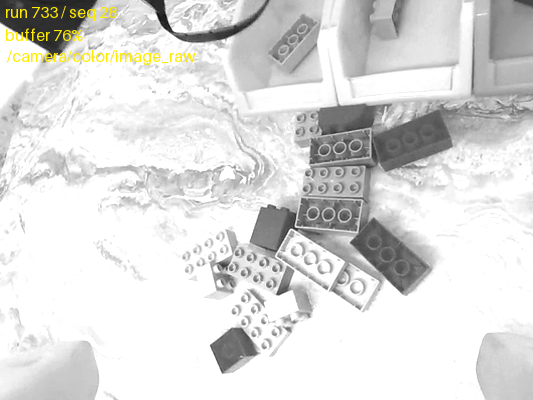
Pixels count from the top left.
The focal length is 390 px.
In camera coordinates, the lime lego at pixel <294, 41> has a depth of 46.0cm.
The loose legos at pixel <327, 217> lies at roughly 37.3cm from the camera.
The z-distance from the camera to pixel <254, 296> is 39.4cm.
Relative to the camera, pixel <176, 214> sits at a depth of 49.4cm.
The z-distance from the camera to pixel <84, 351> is 9.1cm.
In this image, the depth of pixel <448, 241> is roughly 32.7cm.
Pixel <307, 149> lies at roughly 42.8cm from the camera.
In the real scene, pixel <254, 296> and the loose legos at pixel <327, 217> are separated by 10.9cm, point to point.
